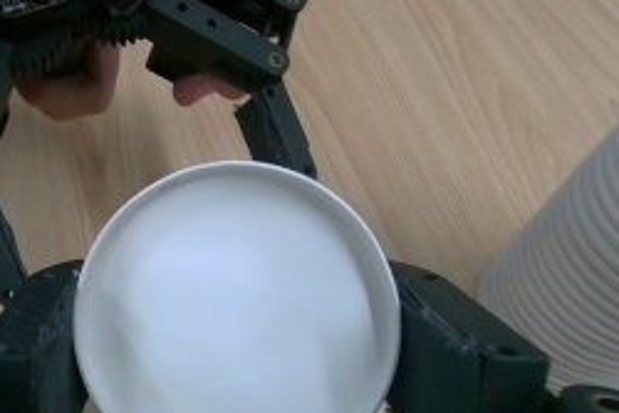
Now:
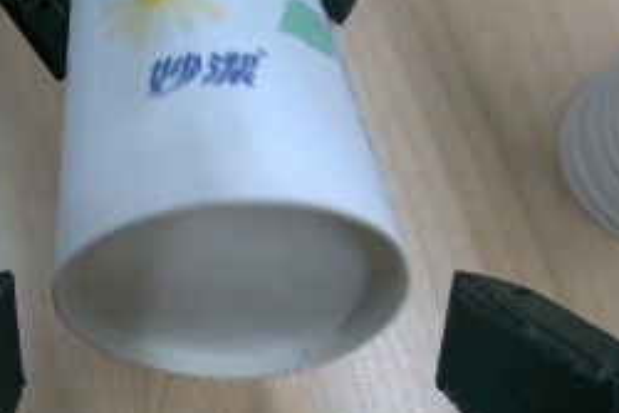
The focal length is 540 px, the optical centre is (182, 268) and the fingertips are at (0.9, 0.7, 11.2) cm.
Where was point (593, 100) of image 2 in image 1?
[494, 272]
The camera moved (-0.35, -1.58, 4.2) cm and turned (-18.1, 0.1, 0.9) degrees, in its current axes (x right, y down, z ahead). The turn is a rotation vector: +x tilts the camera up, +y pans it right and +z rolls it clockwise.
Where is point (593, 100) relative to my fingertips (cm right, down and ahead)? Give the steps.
In image 1: (494, 272)
Lens distortion: small
Without the rotation = (494, 272) rotated by (18.1, -0.1, -0.9) degrees = (507, 91)
Disparity in x = 507 - 593 = -86 px
Pixels from centre = 507 - 182 = 325 px
Depth = (focal length * move right - pixels from centre * move ahead) / disparity = (540 * (-0.35) - 325 * 4.2) / (-86) = (-189 - 1365) / (-86) = -1554 / (-86) = 18.1 cm
Right of the camera = (x - centre x) * depth / focal length = (593 - 182) * 18.1 / 540 = 13.8 cm
Down from the camera = (y - centre y) * depth / focal length = (100 - 268) * 18.1 / 540 = -5.6 cm
From the fingertips = (right, down, depth) - fingertips = (13.8, -5.6, 18.1) - (0.9, 0.7, 11.2) = (12.9, -6.3, 6.9) cm
Is that point where the fingertips would close? no
